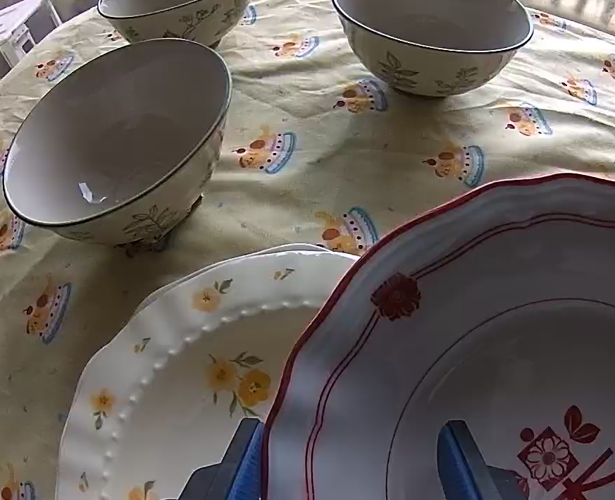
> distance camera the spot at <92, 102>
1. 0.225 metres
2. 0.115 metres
1
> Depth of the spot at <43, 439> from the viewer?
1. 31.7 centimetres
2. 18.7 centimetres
2
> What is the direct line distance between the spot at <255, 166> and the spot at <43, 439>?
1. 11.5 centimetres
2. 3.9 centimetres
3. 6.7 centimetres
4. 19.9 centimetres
4
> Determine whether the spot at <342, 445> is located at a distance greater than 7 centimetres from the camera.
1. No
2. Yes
2
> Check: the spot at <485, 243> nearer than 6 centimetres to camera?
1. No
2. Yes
1
